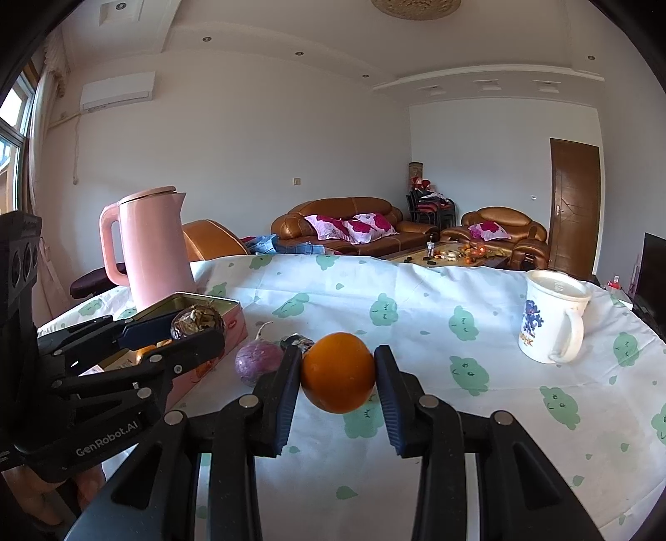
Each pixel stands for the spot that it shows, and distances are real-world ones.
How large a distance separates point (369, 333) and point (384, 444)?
0.173 m

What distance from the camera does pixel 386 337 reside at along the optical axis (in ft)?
1.052

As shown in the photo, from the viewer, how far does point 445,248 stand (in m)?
2.117

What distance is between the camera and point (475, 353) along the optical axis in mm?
271

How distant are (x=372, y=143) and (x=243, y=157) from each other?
2109 millimetres

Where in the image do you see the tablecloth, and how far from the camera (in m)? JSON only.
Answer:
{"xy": [388, 478], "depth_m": 0.140}

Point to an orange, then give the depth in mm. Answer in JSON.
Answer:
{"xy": [338, 373], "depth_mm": 103}

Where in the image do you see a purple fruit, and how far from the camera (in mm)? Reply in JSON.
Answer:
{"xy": [259, 363], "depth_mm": 216}

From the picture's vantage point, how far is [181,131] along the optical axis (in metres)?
1.842

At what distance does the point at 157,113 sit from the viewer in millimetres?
1605

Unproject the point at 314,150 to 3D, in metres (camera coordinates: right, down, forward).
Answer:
(-0.278, -1.736, 2.920)

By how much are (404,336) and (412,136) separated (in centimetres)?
489.6

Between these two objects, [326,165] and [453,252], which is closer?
[453,252]

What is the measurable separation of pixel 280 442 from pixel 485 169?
14.617 ft

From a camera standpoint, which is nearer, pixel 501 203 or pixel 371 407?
pixel 371 407

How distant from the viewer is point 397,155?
393.4 cm

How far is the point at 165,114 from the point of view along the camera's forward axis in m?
1.664

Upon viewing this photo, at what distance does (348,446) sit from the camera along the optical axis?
0.172 metres

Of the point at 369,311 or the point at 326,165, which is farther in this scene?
the point at 326,165

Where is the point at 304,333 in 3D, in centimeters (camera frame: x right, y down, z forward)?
(-4.3, 6.3, 34.0)
